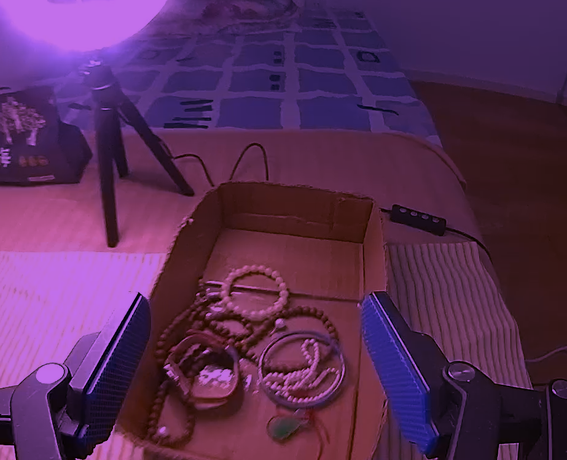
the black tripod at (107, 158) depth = 14.5 inches
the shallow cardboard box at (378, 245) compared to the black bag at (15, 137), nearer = The shallow cardboard box
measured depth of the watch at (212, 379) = 11.2 inches
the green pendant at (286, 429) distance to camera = 9.9 inches
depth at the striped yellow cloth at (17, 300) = 13.0 inches
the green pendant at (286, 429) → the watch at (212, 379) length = 2.9 inches
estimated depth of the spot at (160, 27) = 38.4 inches
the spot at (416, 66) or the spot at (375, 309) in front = The spot at (375, 309)
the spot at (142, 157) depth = 20.6 inches
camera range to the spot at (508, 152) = 45.6 inches
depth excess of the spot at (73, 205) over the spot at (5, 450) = 9.0 inches
